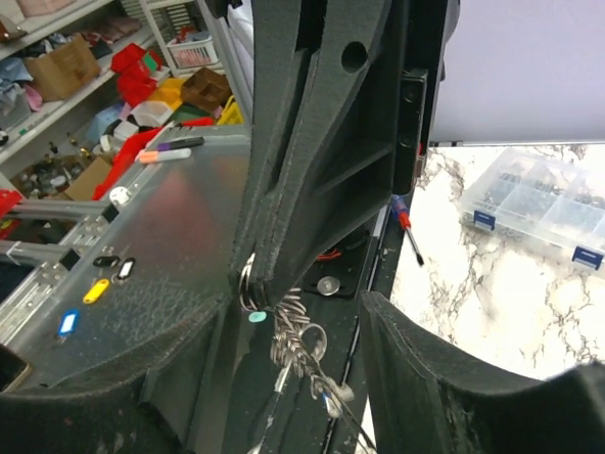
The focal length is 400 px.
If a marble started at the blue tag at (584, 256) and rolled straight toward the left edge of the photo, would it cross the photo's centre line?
Yes.
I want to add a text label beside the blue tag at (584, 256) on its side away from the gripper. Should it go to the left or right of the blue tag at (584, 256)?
Right.
